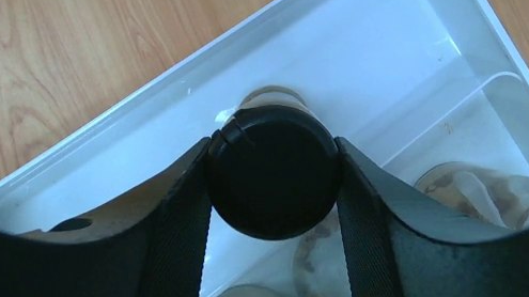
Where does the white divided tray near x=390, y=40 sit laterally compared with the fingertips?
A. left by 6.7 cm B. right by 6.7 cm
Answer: B
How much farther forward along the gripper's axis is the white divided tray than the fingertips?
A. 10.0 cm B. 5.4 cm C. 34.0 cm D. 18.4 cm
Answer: A
